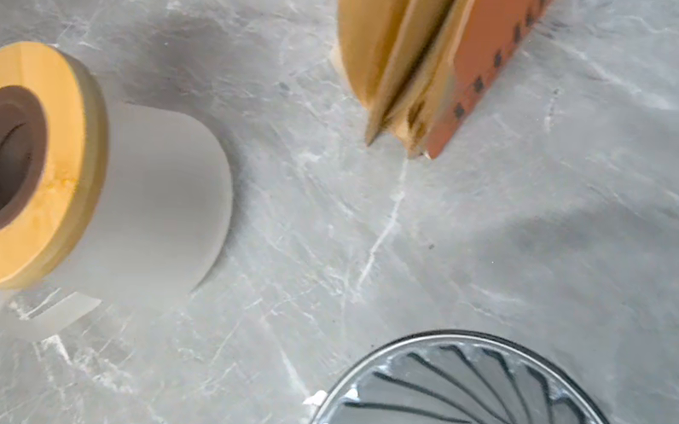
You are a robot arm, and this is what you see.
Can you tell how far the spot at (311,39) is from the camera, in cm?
Estimated at 32.5 cm.
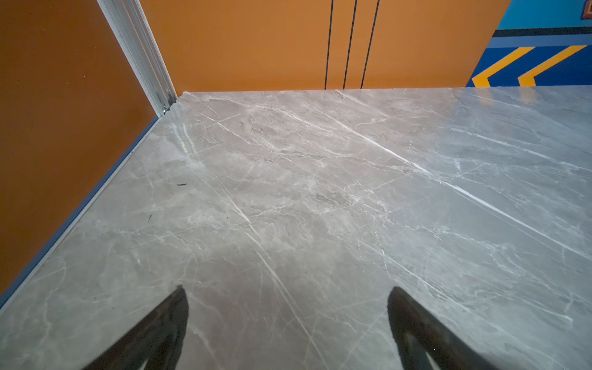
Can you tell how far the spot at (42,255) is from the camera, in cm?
Estimated at 20.1 cm.
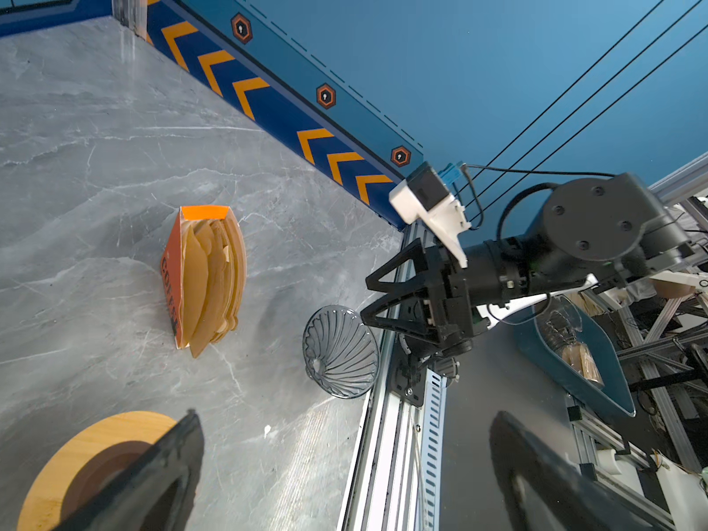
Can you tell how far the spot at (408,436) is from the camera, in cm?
Estimated at 46.2 cm.
